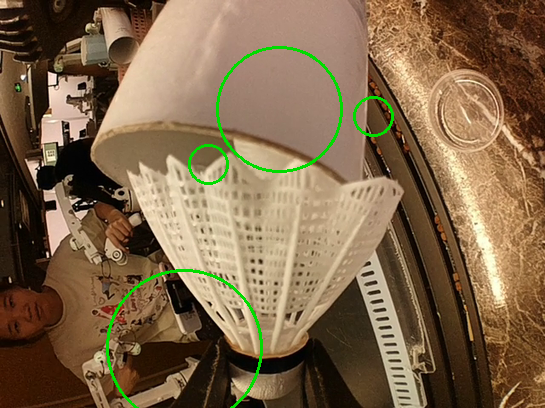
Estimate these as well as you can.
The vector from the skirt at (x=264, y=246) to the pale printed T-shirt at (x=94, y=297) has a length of 1.006 meters.
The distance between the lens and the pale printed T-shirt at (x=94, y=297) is 0.828 meters.
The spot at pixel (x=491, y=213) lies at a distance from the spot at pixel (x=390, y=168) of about 0.107 meters.
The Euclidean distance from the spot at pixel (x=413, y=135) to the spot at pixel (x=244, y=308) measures 0.235 meters.
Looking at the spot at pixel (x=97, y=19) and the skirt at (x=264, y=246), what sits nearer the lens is the skirt at (x=264, y=246).
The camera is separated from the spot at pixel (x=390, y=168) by 0.262 meters.
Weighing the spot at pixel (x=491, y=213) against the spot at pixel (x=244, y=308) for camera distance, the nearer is the spot at pixel (x=244, y=308).
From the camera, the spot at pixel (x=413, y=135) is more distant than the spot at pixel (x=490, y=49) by 0.077 meters.
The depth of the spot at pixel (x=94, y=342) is 0.774 meters.
